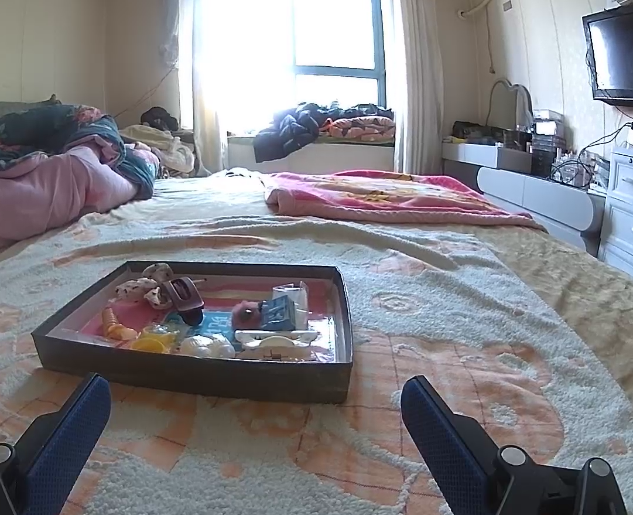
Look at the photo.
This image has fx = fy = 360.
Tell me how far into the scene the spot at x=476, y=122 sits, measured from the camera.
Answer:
2.84 m.
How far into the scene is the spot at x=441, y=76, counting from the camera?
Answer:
2.65 m.
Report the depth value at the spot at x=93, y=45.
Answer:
2.21 m.
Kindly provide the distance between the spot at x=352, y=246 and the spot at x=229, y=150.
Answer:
2.43 m.
